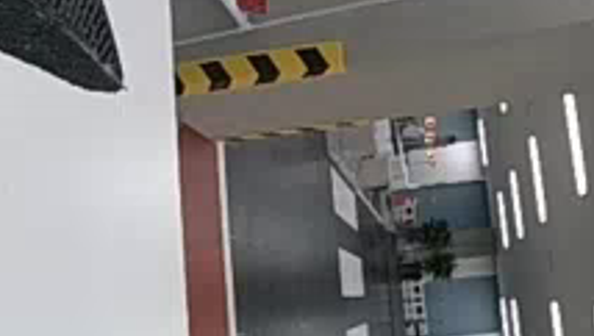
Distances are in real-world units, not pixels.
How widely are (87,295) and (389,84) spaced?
7.224ft

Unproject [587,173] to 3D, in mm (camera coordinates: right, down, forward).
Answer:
(2975, 51, 5935)

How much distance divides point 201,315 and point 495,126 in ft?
21.837

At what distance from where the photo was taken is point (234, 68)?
236.8 cm

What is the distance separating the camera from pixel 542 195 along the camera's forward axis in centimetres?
782.2

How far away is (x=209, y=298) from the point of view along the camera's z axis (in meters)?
2.811

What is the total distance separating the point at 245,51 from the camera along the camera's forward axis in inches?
93.62

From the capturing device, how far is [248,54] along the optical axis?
235.0cm

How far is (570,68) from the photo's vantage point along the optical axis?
2.474 m

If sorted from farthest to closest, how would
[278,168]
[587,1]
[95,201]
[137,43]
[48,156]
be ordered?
[278,168] > [587,1] > [137,43] > [95,201] > [48,156]

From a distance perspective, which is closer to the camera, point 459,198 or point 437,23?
point 437,23

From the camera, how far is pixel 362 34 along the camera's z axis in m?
2.296

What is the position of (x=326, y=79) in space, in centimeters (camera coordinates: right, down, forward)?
(12.2, -34.8, 244.3)

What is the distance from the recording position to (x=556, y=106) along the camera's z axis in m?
7.049

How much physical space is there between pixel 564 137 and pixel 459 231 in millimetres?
2507

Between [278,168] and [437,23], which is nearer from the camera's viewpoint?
[437,23]

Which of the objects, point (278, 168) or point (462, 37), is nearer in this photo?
point (462, 37)

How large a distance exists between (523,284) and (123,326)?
333.28 inches

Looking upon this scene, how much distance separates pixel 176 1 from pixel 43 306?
2.078 metres

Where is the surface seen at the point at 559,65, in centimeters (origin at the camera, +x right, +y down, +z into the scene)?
(108.8, -42.6, 244.6)

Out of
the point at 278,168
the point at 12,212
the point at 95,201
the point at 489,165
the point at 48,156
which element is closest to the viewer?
the point at 12,212

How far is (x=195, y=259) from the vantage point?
2736 millimetres

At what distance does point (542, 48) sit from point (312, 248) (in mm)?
3291
